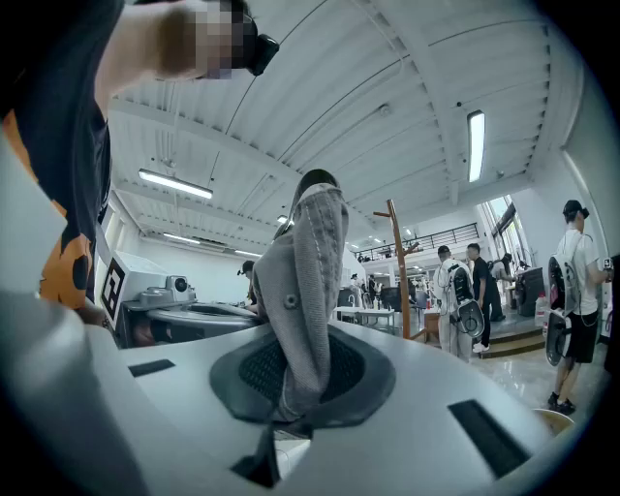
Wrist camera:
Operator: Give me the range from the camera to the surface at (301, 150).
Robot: Its depth is about 165.9 cm.
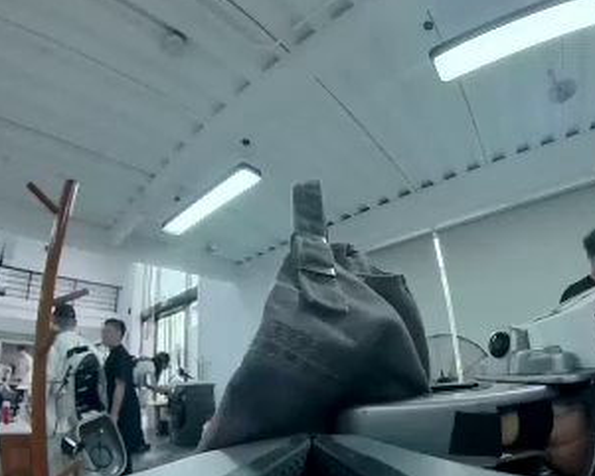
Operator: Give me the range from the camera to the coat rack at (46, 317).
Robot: Its depth is about 52.2 cm.
